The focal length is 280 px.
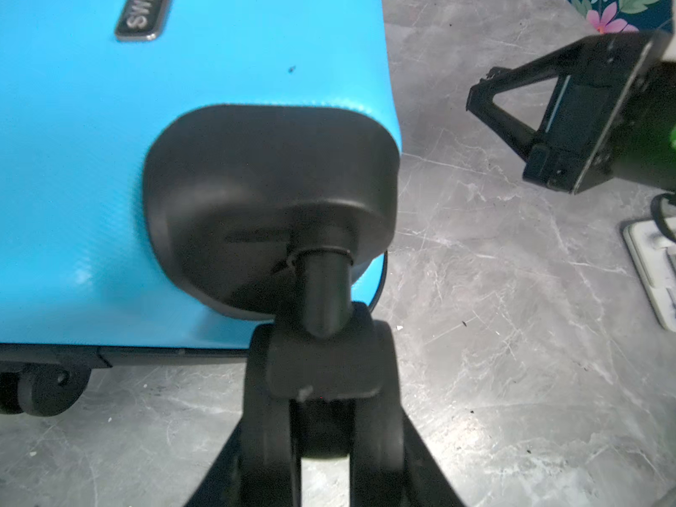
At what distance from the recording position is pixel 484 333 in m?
0.297

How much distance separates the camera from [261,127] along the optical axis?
77 millimetres

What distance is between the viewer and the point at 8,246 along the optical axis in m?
0.082

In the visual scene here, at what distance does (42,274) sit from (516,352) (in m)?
0.354

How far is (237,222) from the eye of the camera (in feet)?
0.240

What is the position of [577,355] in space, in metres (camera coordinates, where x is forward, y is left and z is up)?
(0.294, -0.244, -0.097)

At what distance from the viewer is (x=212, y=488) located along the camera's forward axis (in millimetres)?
56

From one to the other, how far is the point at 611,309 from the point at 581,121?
26.0cm

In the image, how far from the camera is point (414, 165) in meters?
0.351

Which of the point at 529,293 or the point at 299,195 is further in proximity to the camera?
the point at 529,293

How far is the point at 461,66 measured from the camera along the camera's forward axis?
15.68 inches

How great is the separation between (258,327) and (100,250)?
53mm

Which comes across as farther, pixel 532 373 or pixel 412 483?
pixel 532 373

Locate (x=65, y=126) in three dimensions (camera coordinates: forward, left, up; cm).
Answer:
(8.8, 8.7, 3.8)

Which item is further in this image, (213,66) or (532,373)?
(532,373)

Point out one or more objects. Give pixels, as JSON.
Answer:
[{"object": "black spinner wheel", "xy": [323, 373]}]

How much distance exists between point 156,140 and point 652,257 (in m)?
0.461

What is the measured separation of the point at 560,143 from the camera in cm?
15.1
